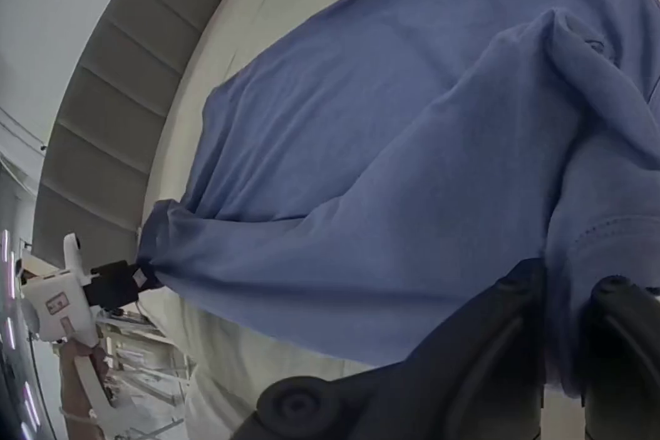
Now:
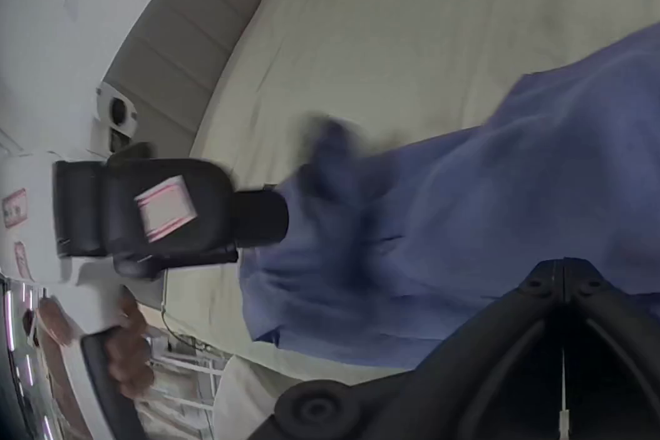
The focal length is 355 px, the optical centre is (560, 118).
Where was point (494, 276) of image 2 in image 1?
hidden
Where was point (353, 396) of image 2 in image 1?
on the gripper
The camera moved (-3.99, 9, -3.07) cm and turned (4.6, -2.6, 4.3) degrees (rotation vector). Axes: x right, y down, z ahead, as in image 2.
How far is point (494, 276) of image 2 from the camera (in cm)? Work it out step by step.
Match in image 1: hidden, so can't triangulate
Depth by eye ≈ 15.5 cm
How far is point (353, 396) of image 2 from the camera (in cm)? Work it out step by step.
Match in image 1: it moves with the camera, so can't triangulate
Depth by eye ≈ 4.3 cm
